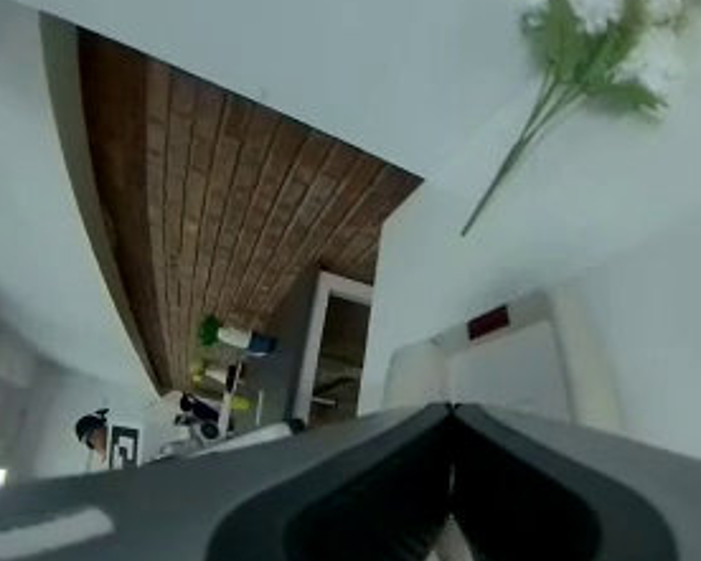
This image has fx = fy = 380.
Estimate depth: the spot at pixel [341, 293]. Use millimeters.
1302

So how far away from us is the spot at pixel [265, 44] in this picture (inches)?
15.3

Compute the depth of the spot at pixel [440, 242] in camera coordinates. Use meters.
0.457

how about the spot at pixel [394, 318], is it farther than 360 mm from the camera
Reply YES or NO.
YES.

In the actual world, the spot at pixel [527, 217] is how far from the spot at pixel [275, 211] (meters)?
0.887

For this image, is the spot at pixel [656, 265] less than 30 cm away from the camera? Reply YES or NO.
YES.

